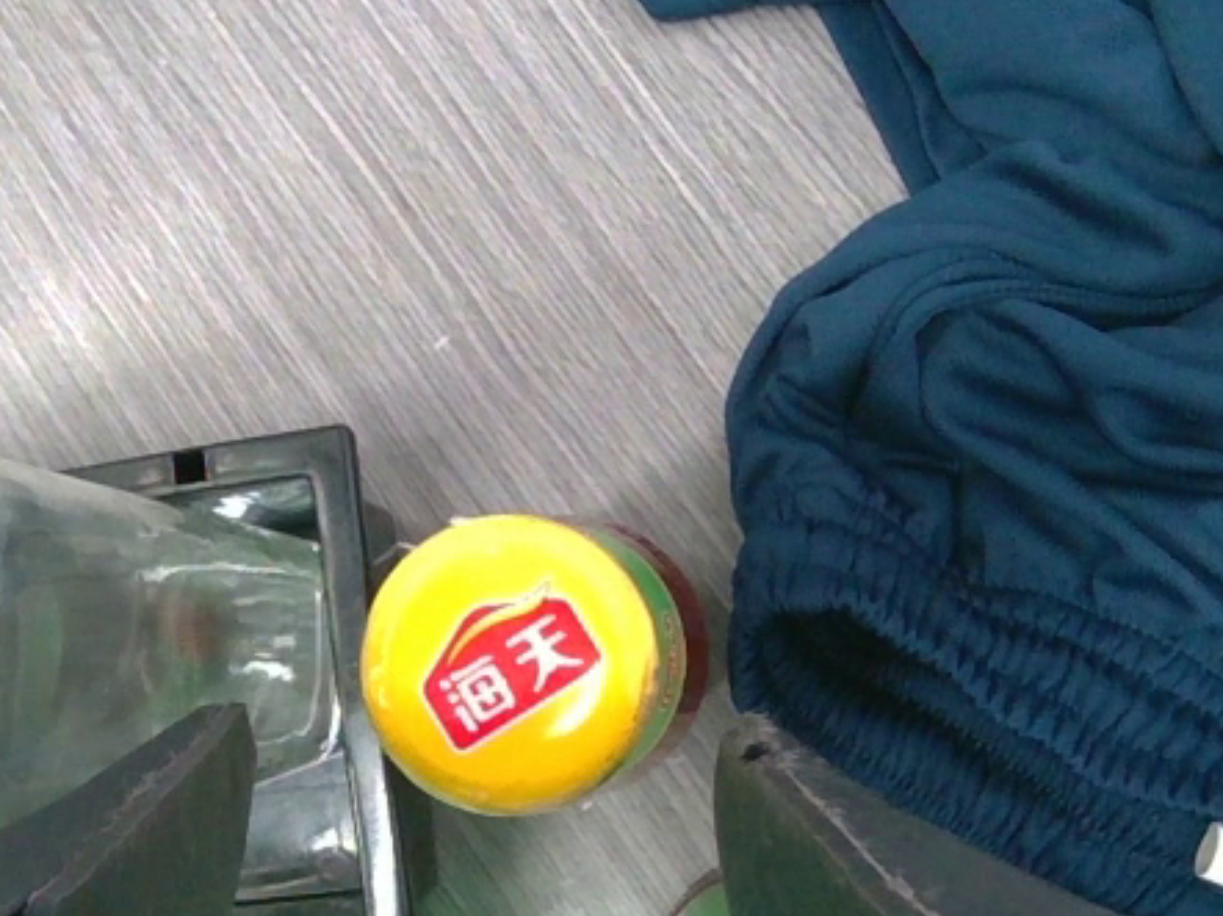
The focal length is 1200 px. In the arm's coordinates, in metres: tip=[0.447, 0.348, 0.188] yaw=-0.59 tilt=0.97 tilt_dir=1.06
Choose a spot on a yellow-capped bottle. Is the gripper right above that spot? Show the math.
Yellow-capped bottle: at (513, 657)
Going straight down, the gripper lands at: (473, 729)
Error right in the image ≈ 0.007 m
Error up in the image ≈ 0.009 m
Image right, in the arm's axes = (cos(yaw), sin(yaw)) = (cos(-0.59), sin(-0.59)) = (0.831, -0.556)
Image up, in the arm's axes = (-sin(yaw), cos(yaw)) = (0.556, 0.831)
Move = error right × image right + error up × image up = 0.007 × (0.831, -0.556) + 0.009 × (0.556, 0.831) = (0.011, 0.004) m
New position = tip + move = (0.447, 0.348) + (0.011, 0.004) = (0.458, 0.352) m
Length of the move = √(0.011² + 0.004²) = 0.012 m
Lined up (within 0.02 m)? 0.012 < 0.02, so yes
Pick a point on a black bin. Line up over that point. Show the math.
Black bin: at (294, 471)
Going straight down, the gripper lands at: (473, 729)
Error right in the image ≈ -0.048 m
Error up in the image ≈ 0.051 m
Image right, in the arm's axes = (cos(yaw), sin(yaw)) = (cos(-0.59), sin(-0.59)) = (0.831, -0.556)
Image up, in the arm's axes = (-sin(yaw), cos(yaw)) = (0.556, 0.831)
Move = error right × image right + error up × image up = -0.048 × (0.831, -0.556) + 0.051 × (0.556, 0.831) = (-0.012, 0.069) m
New position = tip + move = (0.447, 0.348) + (-0.012, 0.069) = (0.435, 0.417) m
Length of the move = √((-0.012)² + 0.069²) = 0.070 m
Lined up to begin with (within 0.02 m)? 0.070 ≥ 0.02, so no
